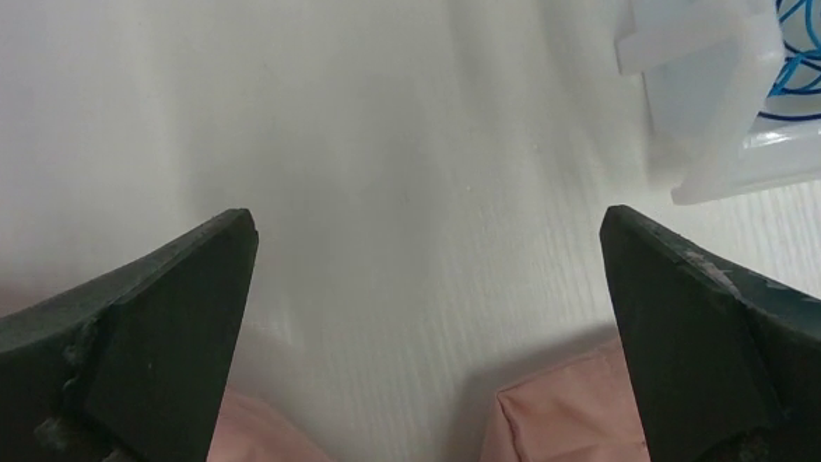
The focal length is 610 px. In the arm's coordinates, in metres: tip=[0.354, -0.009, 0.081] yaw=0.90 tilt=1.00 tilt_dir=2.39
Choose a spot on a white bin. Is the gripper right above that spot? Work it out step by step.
White bin: pixel (704, 48)
Where the gripper would land: (406, 218)
Gap right in the image: about 0.088 m
Gap up in the image: about 0.051 m
Image right, in the arm's axes = (cos(yaw), sin(yaw)) = (cos(0.90), sin(0.90)) = (0.622, 0.783)
Image up, in the arm's axes = (-sin(yaw), cos(yaw)) = (-0.783, 0.622)
Move = gap right * image right + gap up * image up = 0.088 * (0.622, 0.783) + 0.051 * (-0.783, 0.622) = (0.015, 0.101) m
New position = tip + move = (0.354, -0.009) + (0.015, 0.101) = (0.369, 0.092) m
Length of the move = sqrt(0.015^2 + 0.101^2) = 0.102 m
Lined up (within 0.02 m)? 0.102 >= 0.02, so no
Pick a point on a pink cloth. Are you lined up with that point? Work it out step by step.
Pink cloth: pixel (564, 433)
Where the gripper would land: (406, 218)
Gap right in the image: about 0.055 m
Gap up in the image: about -0.075 m
Image right, in the arm's axes = (cos(yaw), sin(yaw)) = (cos(0.90), sin(0.90)) = (0.622, 0.783)
Image up, in the arm's axes = (-sin(yaw), cos(yaw)) = (-0.783, 0.622)
Move = gap right * image right + gap up * image up = 0.055 * (0.622, 0.783) + (-0.075) * (-0.783, 0.622) = (0.093, -0.004) m
New position = tip + move = (0.354, -0.009) + (0.093, -0.004) = (0.447, -0.013) m
Length of the move = sqrt(0.093^2 + (-0.004)^2) = 0.093 m
Lined up (within 0.02 m)? 0.093 >= 0.02, so no
